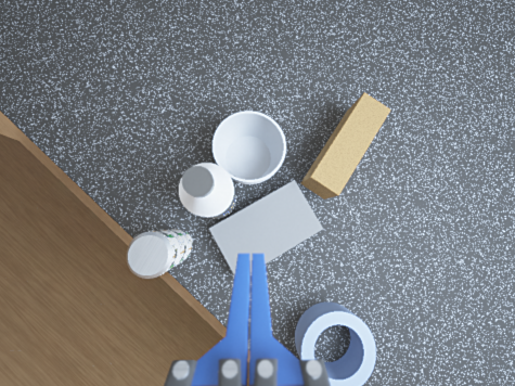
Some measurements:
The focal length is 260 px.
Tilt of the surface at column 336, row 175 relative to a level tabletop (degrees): 0°
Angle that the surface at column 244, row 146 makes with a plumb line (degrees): 90°
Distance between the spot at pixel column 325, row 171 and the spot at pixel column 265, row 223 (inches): 5in
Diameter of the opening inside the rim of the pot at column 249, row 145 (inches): 4in
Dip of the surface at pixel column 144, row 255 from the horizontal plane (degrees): 0°
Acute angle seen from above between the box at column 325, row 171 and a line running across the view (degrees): 56°
